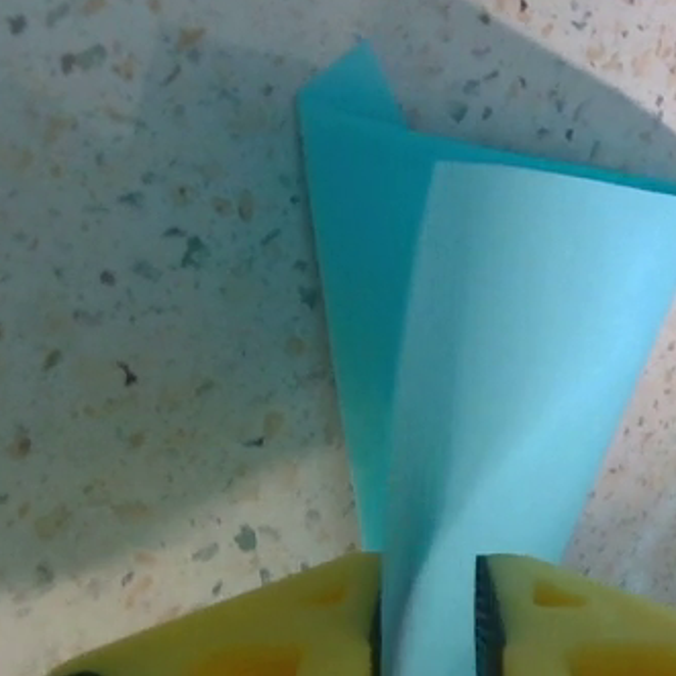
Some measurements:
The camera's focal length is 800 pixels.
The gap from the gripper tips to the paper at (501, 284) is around 0.04 meters.
